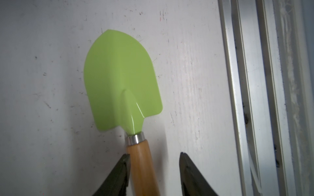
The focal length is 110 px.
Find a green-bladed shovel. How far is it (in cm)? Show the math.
Position in the image: (122, 76)
Edge pixels: (95, 121), (162, 105)
Size in pixels = sqrt((162 - 95)^2 + (121 - 105)^2) = 69 px
Physical size: about 7.6 cm
Distance = focal length * physical size / size in pixels = 110 * 7.6 / 69 = 12.1 cm
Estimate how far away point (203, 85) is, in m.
0.127
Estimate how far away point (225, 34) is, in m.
0.128
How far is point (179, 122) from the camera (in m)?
0.126
